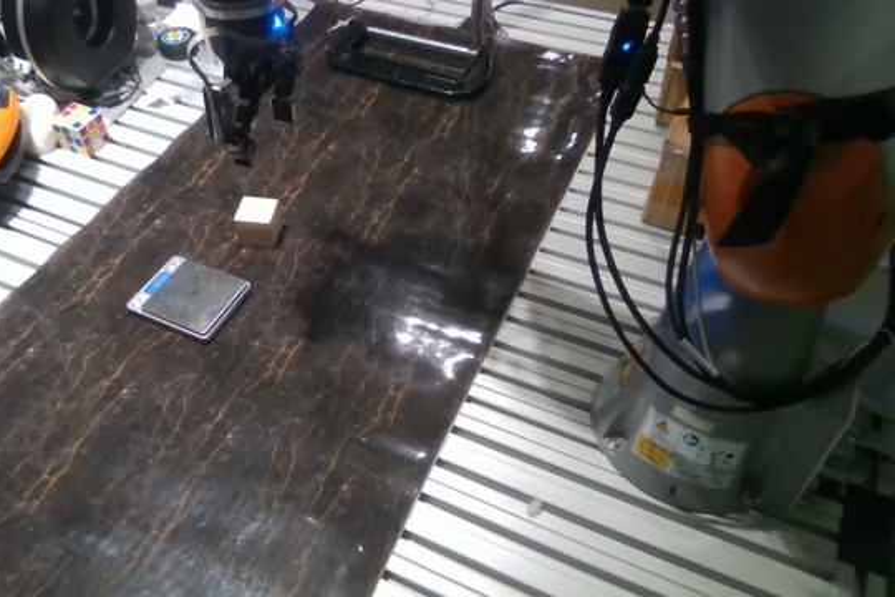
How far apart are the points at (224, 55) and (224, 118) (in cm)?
5.9
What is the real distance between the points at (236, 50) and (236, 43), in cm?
0.7
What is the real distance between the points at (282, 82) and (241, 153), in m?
0.090
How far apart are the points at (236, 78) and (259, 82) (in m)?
0.027
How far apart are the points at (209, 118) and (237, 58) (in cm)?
6.5
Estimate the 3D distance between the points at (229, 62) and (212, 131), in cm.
7.1
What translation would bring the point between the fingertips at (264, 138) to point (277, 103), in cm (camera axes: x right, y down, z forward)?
1.3, -4.2, 1.3
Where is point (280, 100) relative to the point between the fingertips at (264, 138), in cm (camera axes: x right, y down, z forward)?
1.8, -4.4, 0.7
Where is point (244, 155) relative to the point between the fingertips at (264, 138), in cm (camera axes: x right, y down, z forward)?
-1.6, 2.6, -4.2
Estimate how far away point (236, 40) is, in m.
0.716
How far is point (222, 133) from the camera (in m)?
0.765
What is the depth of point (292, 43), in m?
0.810
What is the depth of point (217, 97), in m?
0.731
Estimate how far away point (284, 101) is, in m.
0.852
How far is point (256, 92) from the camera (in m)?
0.767
